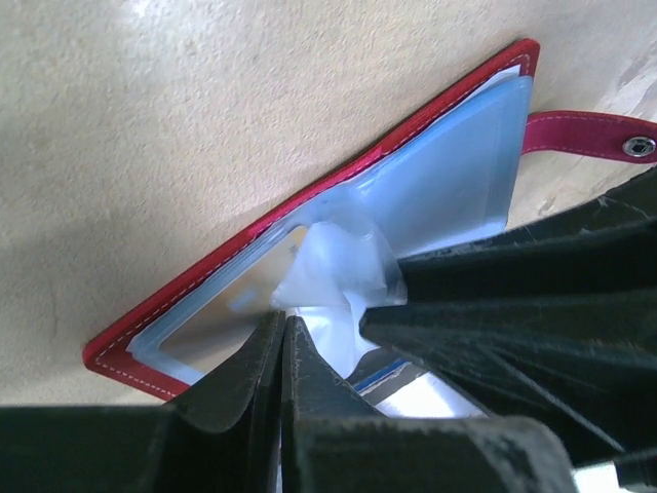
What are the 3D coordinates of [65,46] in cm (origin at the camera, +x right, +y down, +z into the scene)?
(-4.2, -3.2, 6.7)

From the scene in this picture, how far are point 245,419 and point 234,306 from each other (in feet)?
0.243

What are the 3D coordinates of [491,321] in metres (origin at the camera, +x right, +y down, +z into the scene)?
(0.044, 0.021, 0.122)

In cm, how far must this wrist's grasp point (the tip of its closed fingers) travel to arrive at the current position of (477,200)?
8.8

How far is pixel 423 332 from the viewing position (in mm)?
133

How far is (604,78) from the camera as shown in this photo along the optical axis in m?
0.186

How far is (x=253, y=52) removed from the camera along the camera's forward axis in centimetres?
8.7

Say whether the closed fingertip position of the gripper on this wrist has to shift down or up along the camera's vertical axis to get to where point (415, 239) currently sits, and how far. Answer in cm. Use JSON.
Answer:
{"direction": "up", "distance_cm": 2.8}

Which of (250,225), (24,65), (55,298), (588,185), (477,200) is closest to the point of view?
(24,65)

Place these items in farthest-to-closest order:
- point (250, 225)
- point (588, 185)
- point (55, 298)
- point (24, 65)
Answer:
point (588, 185) → point (250, 225) → point (55, 298) → point (24, 65)

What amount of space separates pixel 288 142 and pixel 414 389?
0.273 metres

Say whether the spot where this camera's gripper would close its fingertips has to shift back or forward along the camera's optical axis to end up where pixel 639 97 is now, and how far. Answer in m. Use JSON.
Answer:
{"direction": "forward", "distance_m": 0.074}

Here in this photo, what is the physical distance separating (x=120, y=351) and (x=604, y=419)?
13.7cm

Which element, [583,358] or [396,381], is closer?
[583,358]

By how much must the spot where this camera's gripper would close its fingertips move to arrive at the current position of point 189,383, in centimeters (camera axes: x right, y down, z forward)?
(-3.4, 2.3, 0.5)

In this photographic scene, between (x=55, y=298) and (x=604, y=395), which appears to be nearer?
(x=55, y=298)

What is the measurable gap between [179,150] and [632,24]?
17.4cm

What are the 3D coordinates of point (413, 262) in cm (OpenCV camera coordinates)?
(2.8, 0.5, 15.1)

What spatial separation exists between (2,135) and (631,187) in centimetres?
15.0

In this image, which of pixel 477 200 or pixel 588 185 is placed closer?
pixel 477 200

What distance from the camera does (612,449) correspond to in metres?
0.126

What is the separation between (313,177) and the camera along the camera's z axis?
0.123 metres

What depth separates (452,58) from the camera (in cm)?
12.2

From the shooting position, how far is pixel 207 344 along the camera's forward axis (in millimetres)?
144

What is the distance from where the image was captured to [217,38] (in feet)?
0.265

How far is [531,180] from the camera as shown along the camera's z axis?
21.6cm

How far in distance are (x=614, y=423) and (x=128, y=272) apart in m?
0.137
